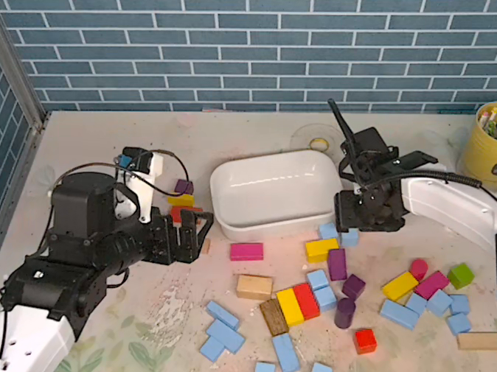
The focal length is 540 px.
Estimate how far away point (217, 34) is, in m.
1.107
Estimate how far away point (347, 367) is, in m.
0.876
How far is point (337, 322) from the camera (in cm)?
92.1
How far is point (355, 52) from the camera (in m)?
1.134
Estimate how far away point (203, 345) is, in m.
0.884
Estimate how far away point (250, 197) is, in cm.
109.0
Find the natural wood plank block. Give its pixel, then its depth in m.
(470, 342), 0.897 m
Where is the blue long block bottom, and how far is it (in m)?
(289, 359), 0.875 m
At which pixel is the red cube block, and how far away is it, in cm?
(367, 341), 88.3 cm
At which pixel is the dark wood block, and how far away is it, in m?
(273, 316), 0.917 m
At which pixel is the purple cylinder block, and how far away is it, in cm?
(343, 316), 91.5 cm
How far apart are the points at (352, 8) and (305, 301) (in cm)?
56.3
